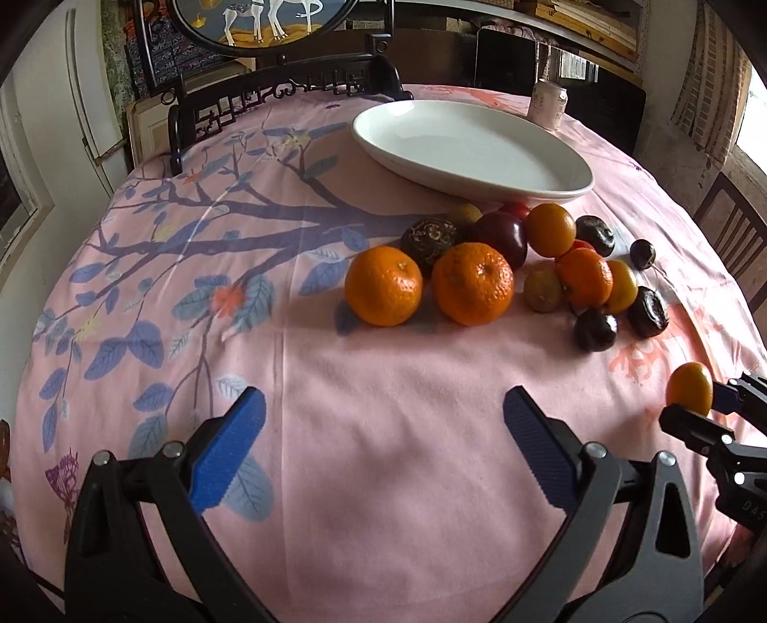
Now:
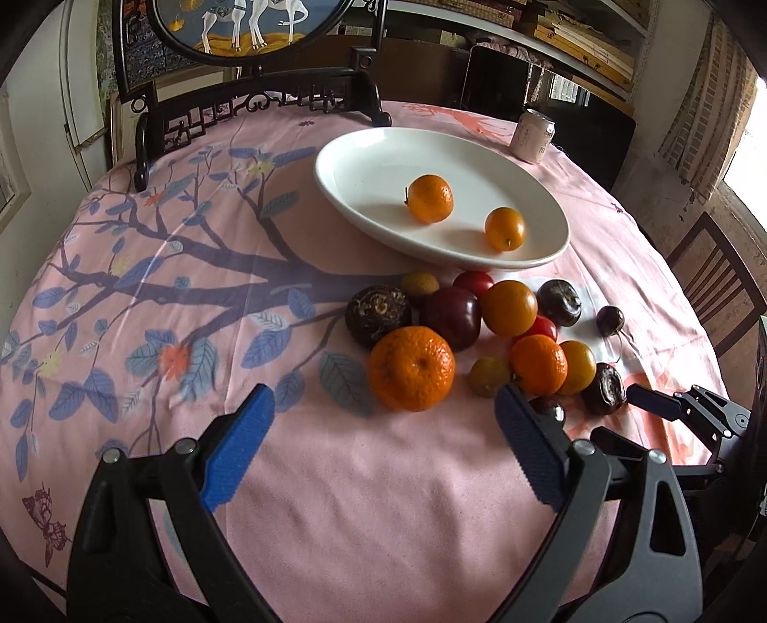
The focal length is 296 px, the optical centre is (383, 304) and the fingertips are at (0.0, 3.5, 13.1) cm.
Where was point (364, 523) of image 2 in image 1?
[436, 440]
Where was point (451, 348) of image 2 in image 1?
[507, 261]
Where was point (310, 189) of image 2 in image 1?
[349, 151]
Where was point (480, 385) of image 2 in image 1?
[535, 296]
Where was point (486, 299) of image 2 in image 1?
[530, 221]
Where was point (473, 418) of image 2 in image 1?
[531, 333]
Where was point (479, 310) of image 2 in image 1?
[524, 231]
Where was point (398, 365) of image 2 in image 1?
[466, 271]
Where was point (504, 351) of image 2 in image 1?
[550, 266]
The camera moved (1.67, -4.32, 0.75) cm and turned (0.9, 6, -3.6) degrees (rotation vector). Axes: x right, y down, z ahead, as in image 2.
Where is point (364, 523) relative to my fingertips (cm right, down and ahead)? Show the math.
Same point in image 1: (436, 440)
Lens distortion: too large to triangulate
Depth ≈ 11.7 cm
Right of the camera ≈ -1.0 cm
Down from the camera ≈ 10.9 cm
Offset = (right, down, depth) − fingertips = (-1.0, 10.9, 11.7) − (0.0, 3.5, 13.1) = (-1.0, 7.4, -1.4) cm
If I closed now, would that point be between the fingertips? no
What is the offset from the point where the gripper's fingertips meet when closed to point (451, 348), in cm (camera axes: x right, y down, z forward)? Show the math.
Same point in image 1: (507, 261)
Lens distortion: small
Corrected for the turn = (507, 261) rotated by (-0.9, -6, 3.6) degrees = (474, 274)
Parallax in y = 274 − 348 = -74 px
Pixels from centre = 274 − 304 = -30 px
Depth = (focal length × move down − pixels from centre × move ahead) ÷ parallax = (296 × (-4.32) − (-30) × 0.75) ÷ (-74) = (-1278.72 − (-22.5)) ÷ (-74) = -1256.22 ÷ (-74) = 17.0 cm
Right of the camera = (x − centre x) × depth ÷ focal length = (451 − 383) × 17.0 ÷ 296 = 3.9 cm
Down from the camera = (y − centre y) × depth ÷ focal length = (348 − 304) × 17.0 ÷ 296 = 2.5 cm
Offset = (right, down, depth) − fingertips = (3.9, 2.5, 17.0) − (0.0, 3.5, 13.1) = (3.9, -1.0, 3.9) cm
If I closed now, would that point be between the fingertips? no
